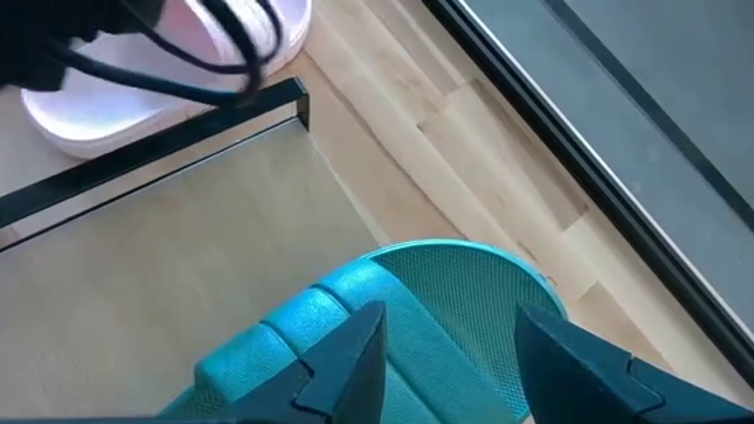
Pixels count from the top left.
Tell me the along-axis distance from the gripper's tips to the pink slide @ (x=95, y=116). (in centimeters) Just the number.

26.2

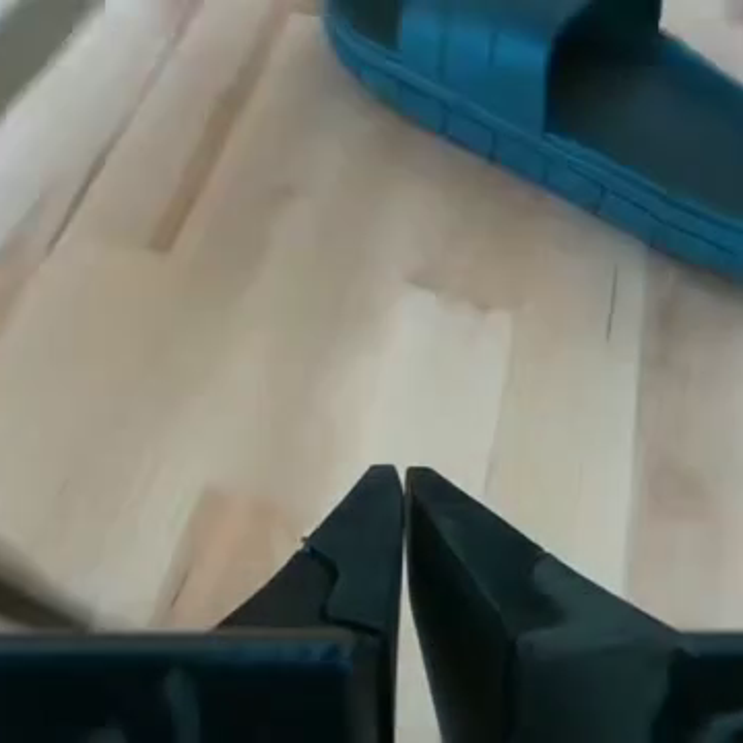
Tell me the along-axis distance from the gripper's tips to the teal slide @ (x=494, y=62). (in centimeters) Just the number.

16.7

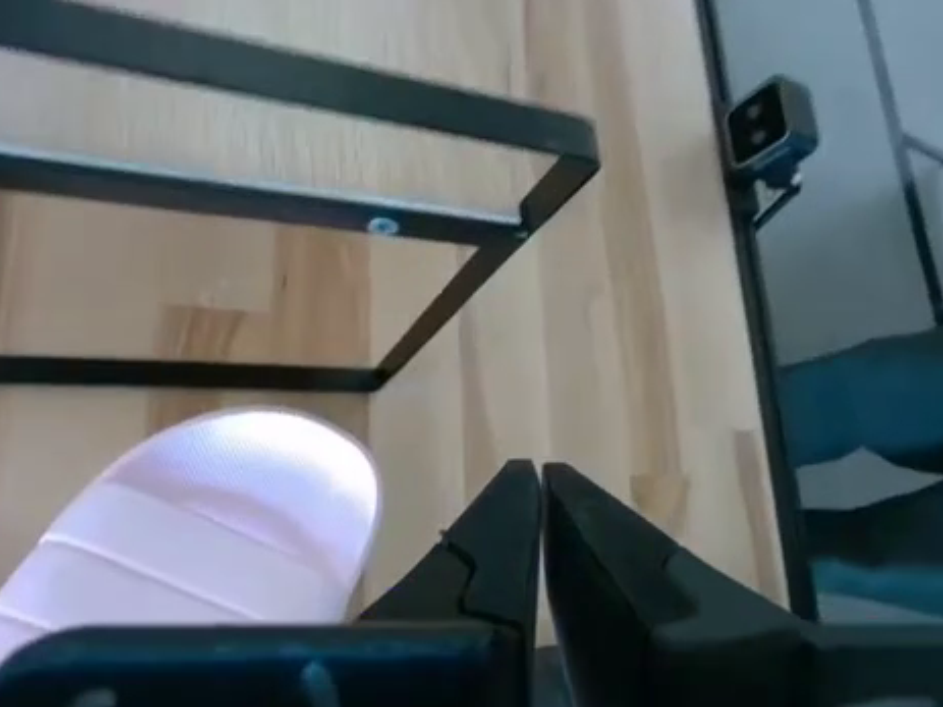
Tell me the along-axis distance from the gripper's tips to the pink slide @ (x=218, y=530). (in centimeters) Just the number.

11.4

